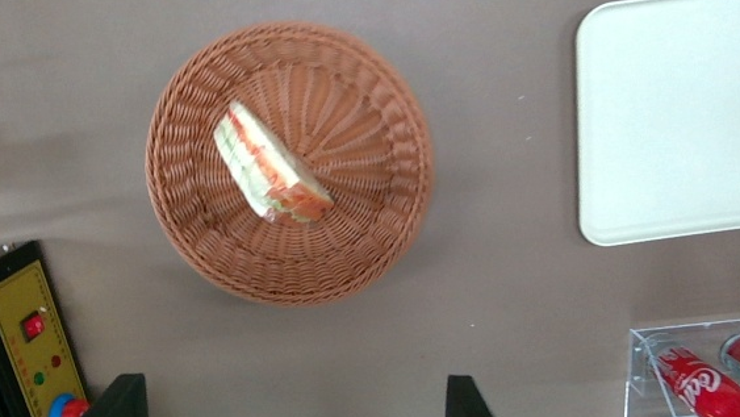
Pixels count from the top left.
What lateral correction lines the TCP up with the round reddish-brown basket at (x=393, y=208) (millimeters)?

Probably 74 millimeters right.

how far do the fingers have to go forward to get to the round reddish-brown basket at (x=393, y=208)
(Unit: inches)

About 15.7 inches along the axis.

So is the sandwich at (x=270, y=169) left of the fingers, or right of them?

Should be left.

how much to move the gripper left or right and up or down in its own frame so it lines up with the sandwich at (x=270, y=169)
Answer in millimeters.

It's 49 millimeters left and 47 millimeters up in the gripper's frame.

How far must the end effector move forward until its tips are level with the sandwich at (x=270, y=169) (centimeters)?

Looks like 31.5 centimeters.

